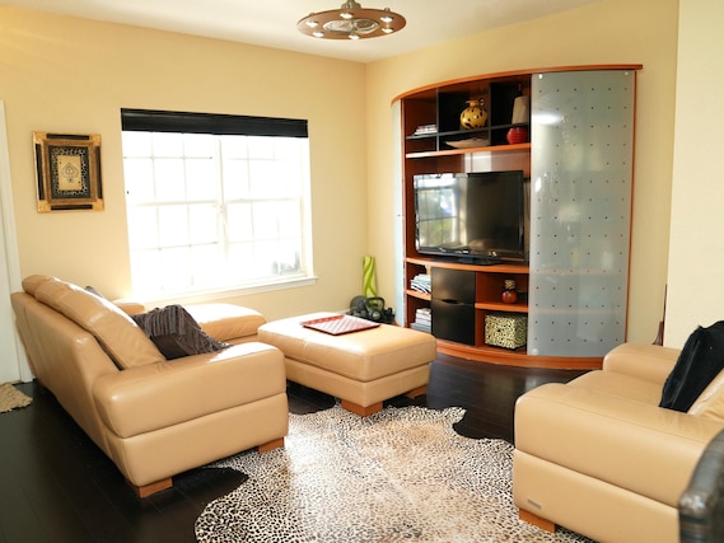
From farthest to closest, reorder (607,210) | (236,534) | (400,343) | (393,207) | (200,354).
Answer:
(393,207) > (607,210) > (400,343) > (200,354) > (236,534)

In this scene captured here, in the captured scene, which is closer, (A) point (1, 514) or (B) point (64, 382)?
(A) point (1, 514)

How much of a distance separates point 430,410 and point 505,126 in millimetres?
2318

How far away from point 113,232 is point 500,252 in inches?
125

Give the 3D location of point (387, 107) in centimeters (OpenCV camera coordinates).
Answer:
(27, -177, 624)

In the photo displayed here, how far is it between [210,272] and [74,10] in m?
2.40

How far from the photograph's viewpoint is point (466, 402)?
149 inches

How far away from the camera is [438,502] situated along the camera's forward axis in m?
2.55

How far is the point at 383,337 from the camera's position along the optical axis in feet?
12.2

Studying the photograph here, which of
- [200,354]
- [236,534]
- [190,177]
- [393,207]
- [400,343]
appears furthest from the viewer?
[393,207]

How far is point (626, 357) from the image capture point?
9.58 ft

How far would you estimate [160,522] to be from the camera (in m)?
2.43

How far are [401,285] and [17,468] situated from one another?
3454 millimetres

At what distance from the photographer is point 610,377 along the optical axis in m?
2.82

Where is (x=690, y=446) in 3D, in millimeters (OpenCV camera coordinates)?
(1009, 540, 1809)

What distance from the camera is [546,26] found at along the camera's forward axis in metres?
4.85

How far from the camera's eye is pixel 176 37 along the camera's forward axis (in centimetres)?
493

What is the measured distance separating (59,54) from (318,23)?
227 centimetres

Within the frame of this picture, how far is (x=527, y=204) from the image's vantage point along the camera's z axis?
15.8 ft

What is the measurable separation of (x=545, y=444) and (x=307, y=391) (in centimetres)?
216

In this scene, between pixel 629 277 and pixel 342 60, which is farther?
pixel 342 60

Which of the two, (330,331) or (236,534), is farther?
(330,331)

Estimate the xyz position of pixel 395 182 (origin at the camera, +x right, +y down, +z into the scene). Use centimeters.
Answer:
(32, -87, 568)
